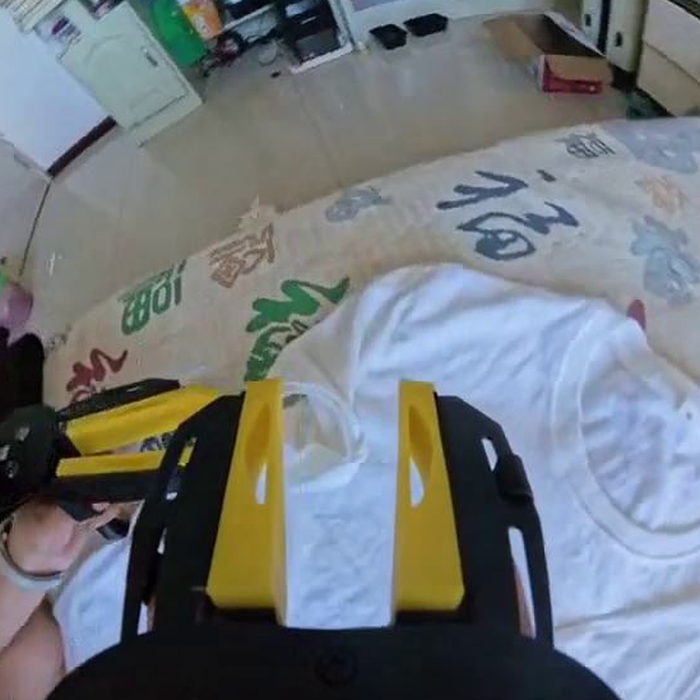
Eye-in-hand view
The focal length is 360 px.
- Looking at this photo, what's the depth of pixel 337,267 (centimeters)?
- 33.7 centimeters.
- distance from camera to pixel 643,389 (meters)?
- 0.223 meters.
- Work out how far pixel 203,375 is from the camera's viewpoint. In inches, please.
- 13.0 inches.
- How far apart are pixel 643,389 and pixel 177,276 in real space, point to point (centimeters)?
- 48.1 centimeters.
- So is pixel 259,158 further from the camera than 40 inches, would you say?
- Yes.
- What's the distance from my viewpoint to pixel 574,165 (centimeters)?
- 31.9 centimeters.
